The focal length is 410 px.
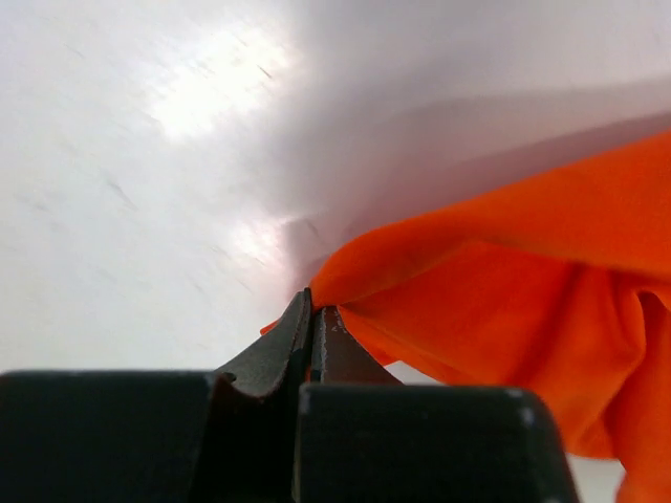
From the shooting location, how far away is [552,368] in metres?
0.182

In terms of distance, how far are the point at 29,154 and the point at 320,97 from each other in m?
0.122

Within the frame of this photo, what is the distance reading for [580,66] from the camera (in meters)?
0.152

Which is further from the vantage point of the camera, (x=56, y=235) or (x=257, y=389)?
(x=56, y=235)

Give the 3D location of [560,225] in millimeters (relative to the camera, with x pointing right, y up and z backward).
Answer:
(86, 11, -155)

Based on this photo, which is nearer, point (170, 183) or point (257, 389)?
point (257, 389)

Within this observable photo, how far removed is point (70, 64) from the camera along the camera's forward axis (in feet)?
0.497

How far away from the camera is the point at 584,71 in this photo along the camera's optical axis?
0.153m

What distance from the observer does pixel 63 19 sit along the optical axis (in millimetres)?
145

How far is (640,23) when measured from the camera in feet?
0.479

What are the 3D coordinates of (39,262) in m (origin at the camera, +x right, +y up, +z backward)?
(-0.138, -0.004, -0.190)

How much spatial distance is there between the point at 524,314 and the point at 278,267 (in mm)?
112

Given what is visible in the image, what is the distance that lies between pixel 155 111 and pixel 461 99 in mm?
119

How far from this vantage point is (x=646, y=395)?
0.185m

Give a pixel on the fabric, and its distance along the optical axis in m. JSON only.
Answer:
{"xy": [503, 283], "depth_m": 0.174}

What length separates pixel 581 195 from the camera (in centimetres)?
15.3

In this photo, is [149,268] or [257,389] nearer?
[257,389]

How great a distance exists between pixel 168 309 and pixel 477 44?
17.8 centimetres
